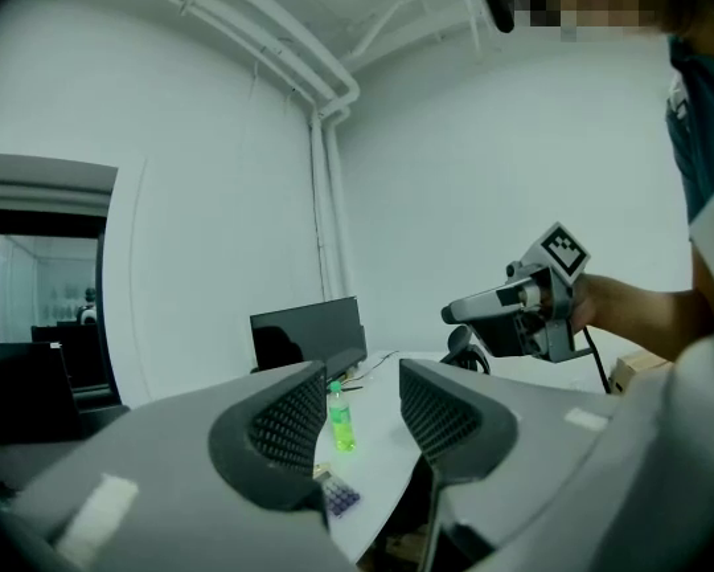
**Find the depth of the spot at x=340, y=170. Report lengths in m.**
The spot at x=340, y=170 sits about 1.57 meters away.

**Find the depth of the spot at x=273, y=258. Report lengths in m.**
The spot at x=273, y=258 sits about 1.01 meters away.

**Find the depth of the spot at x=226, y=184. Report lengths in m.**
The spot at x=226, y=184 sits about 0.81 meters away.

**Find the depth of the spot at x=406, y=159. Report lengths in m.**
The spot at x=406, y=159 sits about 1.30 meters away.

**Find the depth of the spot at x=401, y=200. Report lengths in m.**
The spot at x=401, y=200 sits about 1.34 meters away.

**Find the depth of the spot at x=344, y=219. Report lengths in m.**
The spot at x=344, y=219 sits about 1.45 meters away.

